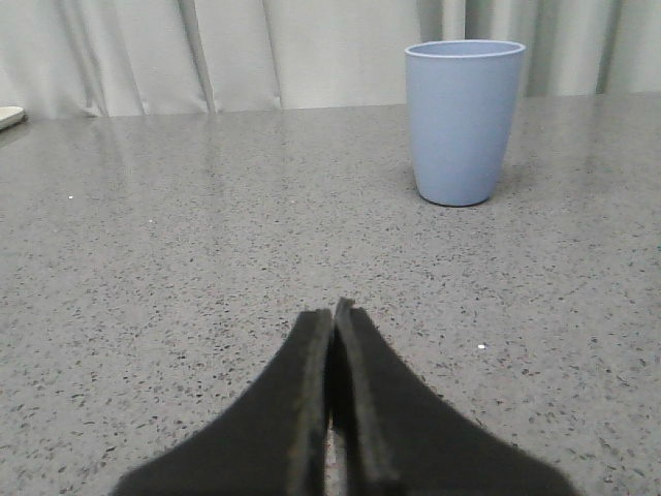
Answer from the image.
1. Which one is more in the foreground, pixel (11,17) or pixel (345,180)?
[a] pixel (345,180)
[b] pixel (11,17)
a
2. Need depth of pixel (406,160) from the camera.
[a] 0.322 metres
[b] 0.458 metres
[c] 0.652 metres
[d] 0.928 metres
b
3. What's the as-the-crow-flies distance from pixel (560,380) to pixel (227,424)?
[a] 0.364 metres
[b] 0.252 metres
[c] 0.175 metres
[d] 0.524 metres
c
4. camera to pixel (103,335) distance pls
[a] 0.395 metres
[b] 0.248 metres
[c] 0.156 metres
b
